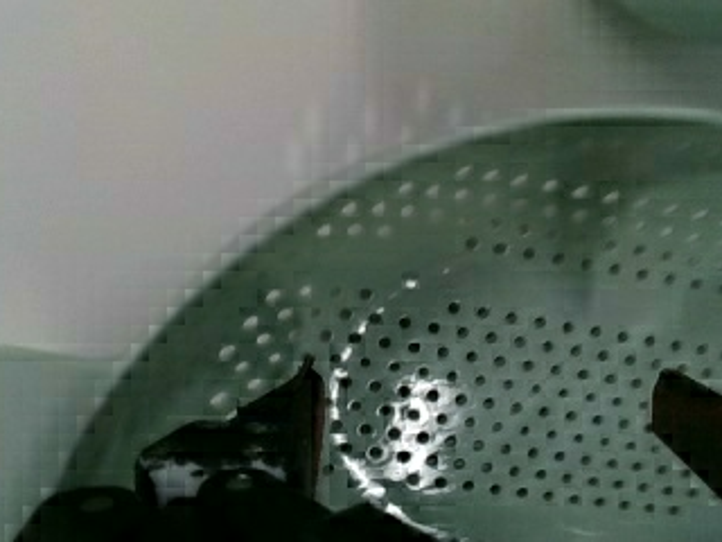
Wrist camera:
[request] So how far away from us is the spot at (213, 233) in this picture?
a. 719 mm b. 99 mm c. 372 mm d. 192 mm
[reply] d. 192 mm
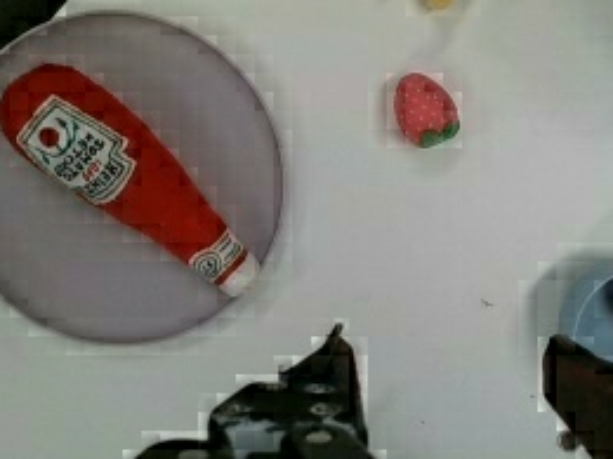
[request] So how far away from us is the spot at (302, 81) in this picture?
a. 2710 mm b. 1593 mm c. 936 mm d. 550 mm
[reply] d. 550 mm
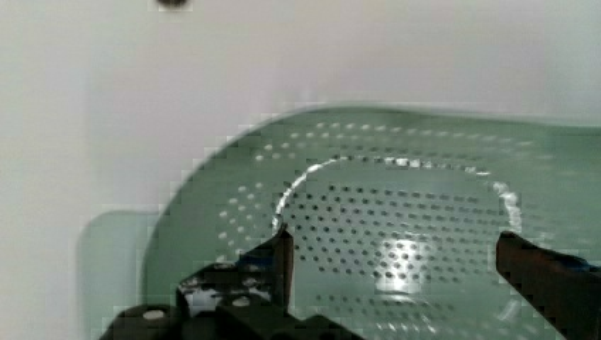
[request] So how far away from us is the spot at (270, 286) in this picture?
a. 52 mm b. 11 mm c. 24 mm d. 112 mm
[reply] d. 112 mm
